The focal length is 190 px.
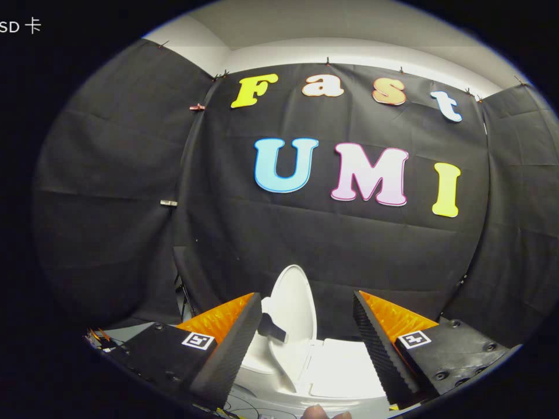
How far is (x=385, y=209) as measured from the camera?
74.9 centimetres

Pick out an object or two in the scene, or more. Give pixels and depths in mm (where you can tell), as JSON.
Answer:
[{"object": "toilet", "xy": [335, 373]}, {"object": "black cloth wall", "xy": [340, 244], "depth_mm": 806}, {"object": "person", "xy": [319, 411]}]

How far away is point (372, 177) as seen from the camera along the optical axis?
77.1cm

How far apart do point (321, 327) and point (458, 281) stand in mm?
840

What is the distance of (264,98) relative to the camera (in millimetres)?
956

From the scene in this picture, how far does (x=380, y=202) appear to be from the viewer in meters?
0.76

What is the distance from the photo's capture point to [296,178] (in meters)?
0.88

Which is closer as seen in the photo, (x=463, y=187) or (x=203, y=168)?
(x=463, y=187)

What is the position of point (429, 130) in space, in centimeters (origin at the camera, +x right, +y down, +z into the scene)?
(74.5, -49.2, 67.6)

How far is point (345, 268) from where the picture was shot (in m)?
0.80

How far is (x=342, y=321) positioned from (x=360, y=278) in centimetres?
31.6

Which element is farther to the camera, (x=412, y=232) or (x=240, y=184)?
(x=240, y=184)

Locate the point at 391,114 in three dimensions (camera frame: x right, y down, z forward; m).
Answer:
(0.549, -0.583, 0.744)

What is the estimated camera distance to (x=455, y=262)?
24.64 inches

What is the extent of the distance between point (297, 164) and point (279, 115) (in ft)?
1.18

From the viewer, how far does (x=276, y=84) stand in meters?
0.94

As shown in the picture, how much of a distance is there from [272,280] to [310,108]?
1051 millimetres
